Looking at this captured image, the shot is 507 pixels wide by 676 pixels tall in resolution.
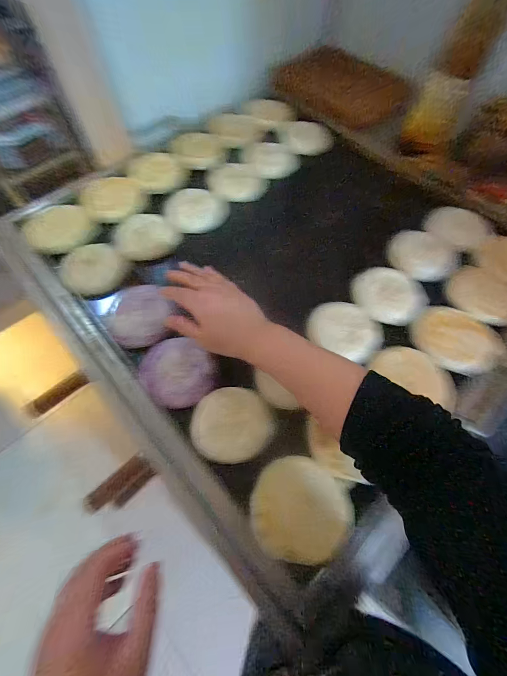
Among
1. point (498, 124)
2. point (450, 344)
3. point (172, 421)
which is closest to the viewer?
point (172, 421)

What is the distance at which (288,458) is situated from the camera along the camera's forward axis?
382mm

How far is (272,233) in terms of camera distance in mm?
603

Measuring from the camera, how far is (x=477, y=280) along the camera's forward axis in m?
0.526

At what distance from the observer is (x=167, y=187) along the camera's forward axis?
1.980 feet

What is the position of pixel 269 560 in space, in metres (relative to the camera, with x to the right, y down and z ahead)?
(0.018, 0.253, 0.339)

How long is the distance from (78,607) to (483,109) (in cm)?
97.6

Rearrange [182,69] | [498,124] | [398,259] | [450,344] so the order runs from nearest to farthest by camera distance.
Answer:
[450,344] < [398,259] < [498,124] < [182,69]

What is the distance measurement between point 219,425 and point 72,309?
0.295 meters

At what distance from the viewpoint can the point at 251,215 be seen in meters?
0.607

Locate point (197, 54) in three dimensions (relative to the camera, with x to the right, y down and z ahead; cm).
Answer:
(-14.0, -71.5, 75.2)

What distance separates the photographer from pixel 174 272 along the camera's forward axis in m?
0.391

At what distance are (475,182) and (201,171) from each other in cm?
59.1

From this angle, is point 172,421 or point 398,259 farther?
point 398,259

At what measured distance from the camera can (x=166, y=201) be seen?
593 millimetres

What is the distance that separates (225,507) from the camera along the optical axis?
358mm

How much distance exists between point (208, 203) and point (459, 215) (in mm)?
515

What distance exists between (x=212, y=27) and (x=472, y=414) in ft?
3.293

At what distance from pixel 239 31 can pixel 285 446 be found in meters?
0.966

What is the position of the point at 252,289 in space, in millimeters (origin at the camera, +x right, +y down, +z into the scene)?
(-2, -93, 570)

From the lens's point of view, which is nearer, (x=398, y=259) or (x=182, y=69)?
(x=398, y=259)

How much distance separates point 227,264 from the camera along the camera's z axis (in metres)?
0.584

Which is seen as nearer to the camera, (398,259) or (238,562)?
(238,562)
